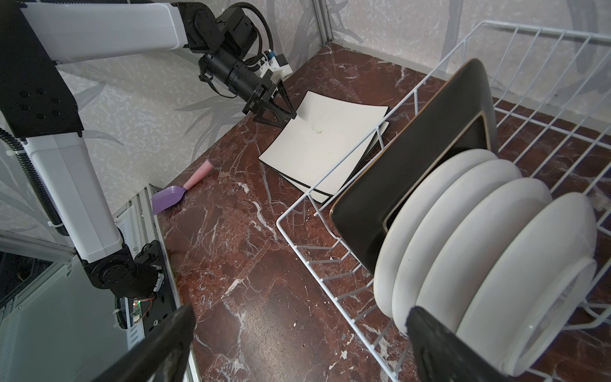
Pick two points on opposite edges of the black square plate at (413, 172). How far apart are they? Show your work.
Physical size ≈ 18.9 cm
Edge pixels: (344, 241), (491, 96)
Apparent size = √((491 − 344)² + (241 − 96)²) = 206 px
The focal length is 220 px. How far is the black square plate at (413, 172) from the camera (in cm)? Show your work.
Depth = focal length × physical size ÷ apparent size = 220 × 18.9 ÷ 206 = 20.2 cm
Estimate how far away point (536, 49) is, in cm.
35.0
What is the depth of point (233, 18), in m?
0.42
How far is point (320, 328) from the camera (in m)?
0.33
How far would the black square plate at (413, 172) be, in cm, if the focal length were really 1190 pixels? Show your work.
Depth = focal length × physical size ÷ apparent size = 1190 × 18.9 ÷ 206 = 109.2 cm
